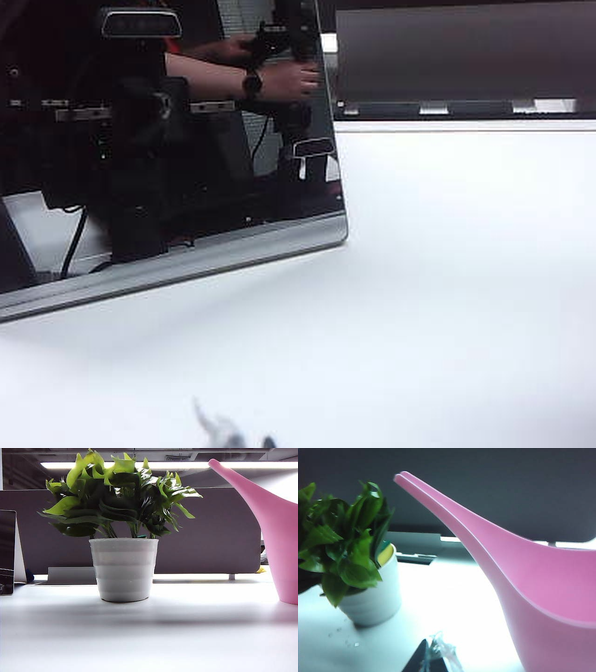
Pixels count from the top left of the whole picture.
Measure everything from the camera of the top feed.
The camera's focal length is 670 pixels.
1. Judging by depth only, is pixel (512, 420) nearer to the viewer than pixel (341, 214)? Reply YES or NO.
YES
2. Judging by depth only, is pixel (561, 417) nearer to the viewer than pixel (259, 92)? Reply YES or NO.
YES
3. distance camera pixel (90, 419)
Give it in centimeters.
~27.8 cm
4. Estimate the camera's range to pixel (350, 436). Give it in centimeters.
~26.0 cm
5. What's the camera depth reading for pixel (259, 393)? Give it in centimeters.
~28.1 cm
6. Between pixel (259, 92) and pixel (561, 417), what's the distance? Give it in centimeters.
~19.8 cm
